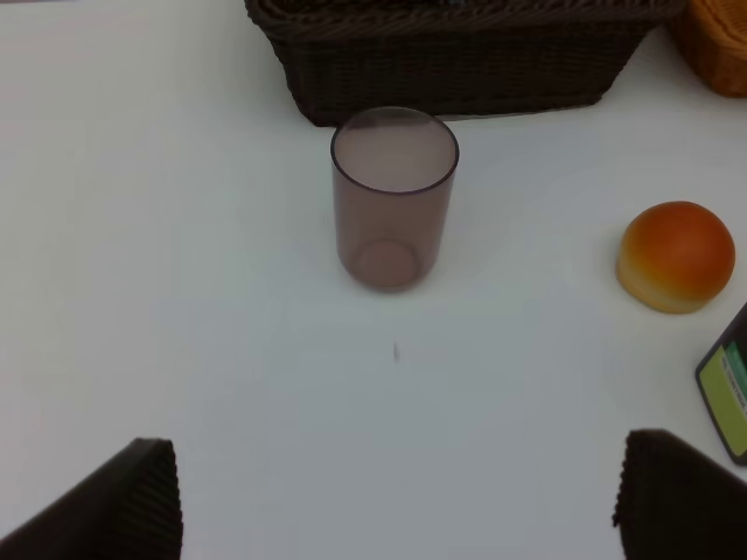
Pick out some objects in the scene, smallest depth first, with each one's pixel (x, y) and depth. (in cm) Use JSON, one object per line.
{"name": "translucent brown cup", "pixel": [393, 168], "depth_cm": 40.1}
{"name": "orange bread bun", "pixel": [674, 257], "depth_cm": 40.5}
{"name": "dark brown wicker basket", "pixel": [340, 58], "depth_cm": 46.2}

